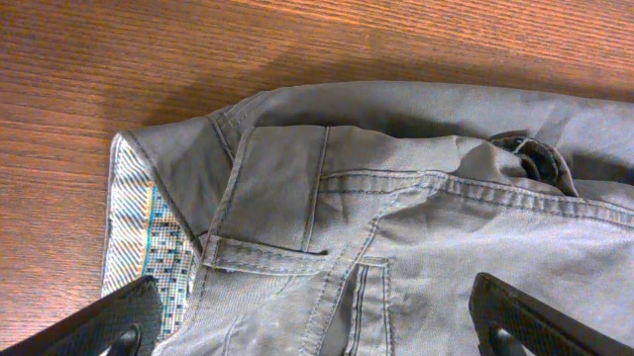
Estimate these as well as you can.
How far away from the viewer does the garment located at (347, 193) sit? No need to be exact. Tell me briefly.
Seen from the camera, the garment located at (347, 193) lies at a depth of 6 inches.
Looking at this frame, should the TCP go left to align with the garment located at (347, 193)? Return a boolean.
False
